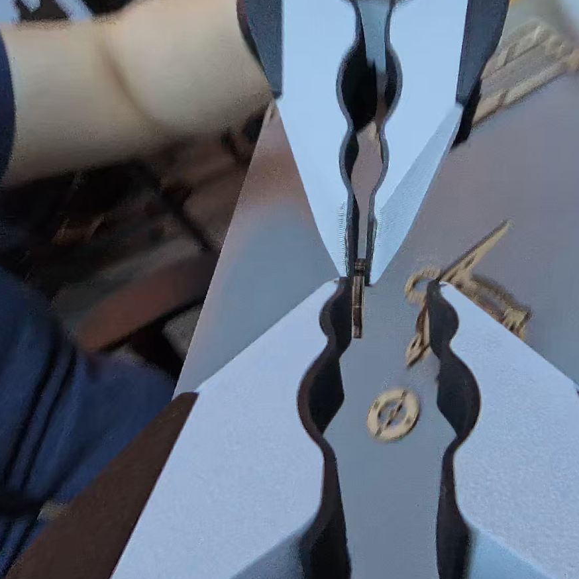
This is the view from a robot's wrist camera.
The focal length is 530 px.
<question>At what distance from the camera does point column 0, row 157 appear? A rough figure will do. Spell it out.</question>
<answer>forty-four centimetres</answer>
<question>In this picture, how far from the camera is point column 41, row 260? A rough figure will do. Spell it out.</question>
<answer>two hundred thirty-four centimetres</answer>
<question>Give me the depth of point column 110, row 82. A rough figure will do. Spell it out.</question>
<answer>forty-five centimetres</answer>
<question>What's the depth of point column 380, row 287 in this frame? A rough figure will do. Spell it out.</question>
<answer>thirty-five centimetres</answer>
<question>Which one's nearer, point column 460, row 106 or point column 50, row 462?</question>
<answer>point column 460, row 106</answer>
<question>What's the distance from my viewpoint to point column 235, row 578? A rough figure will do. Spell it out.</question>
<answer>six centimetres</answer>
